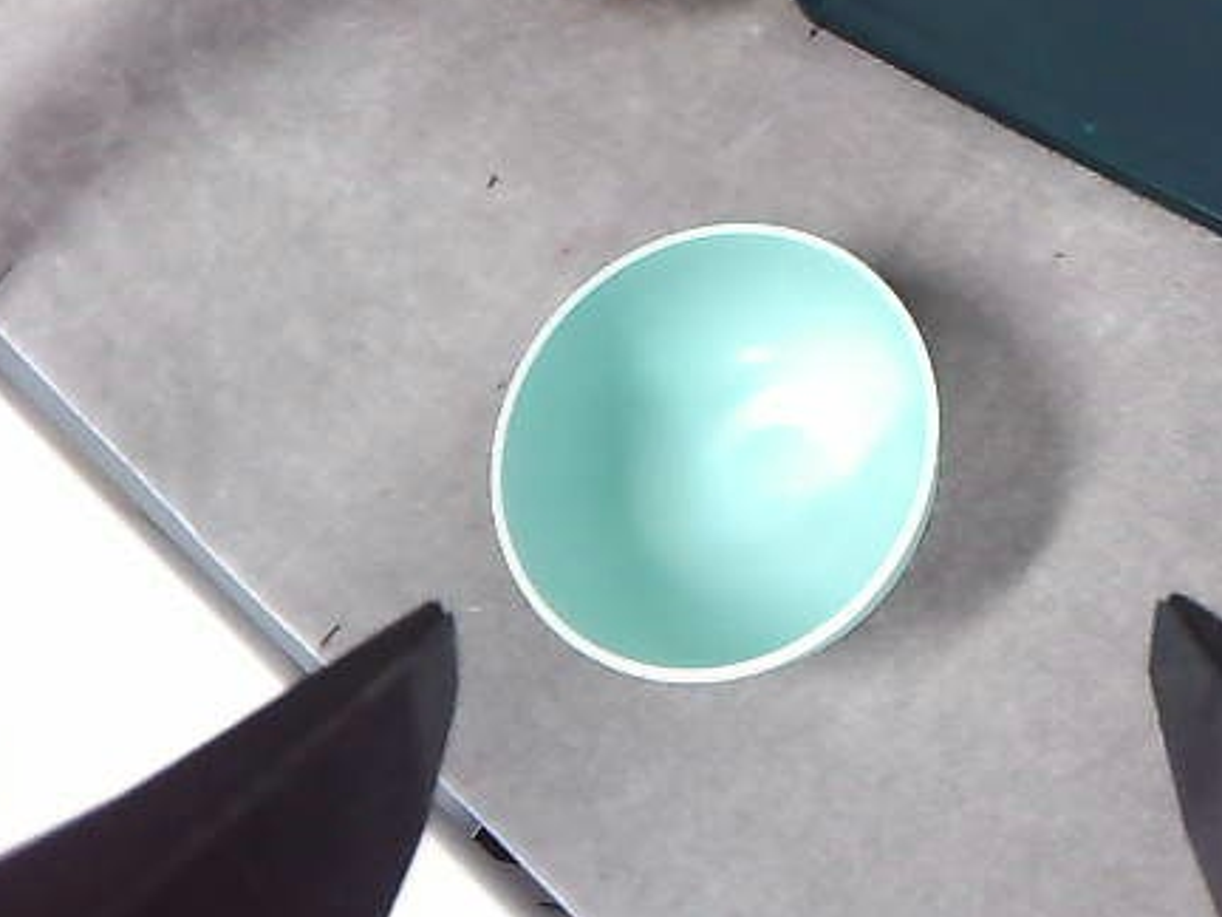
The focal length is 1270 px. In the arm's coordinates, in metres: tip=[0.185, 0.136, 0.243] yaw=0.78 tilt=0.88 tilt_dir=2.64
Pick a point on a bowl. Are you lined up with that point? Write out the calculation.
Bowl: pixel (714, 451)
Where the gripper would land, going straight down: (1090, 842)
Error right in the image ≈ -0.099 m
Error up in the image ≈ 0.109 m
Image right, in the arm's axes = (cos(yaw), sin(yaw)) = (cos(0.78), sin(0.78)) = (0.711, 0.703)
Image up, in the arm's axes = (-sin(yaw), cos(yaw)) = (-0.703, 0.711)
Move = error right * image right + error up * image up = -0.099 * (0.711, 0.703) + 0.109 * (-0.703, 0.711) = (-0.147, 0.008) m
Target = tip + move = (0.185, 0.136) + (-0.147, 0.008) = (0.038, 0.144) m
Distance to move = sqrt((-0.147)^2 + 0.008^2) = 0.147 m
Lined up (within 0.02 m)? 0.147 >= 0.02, so no
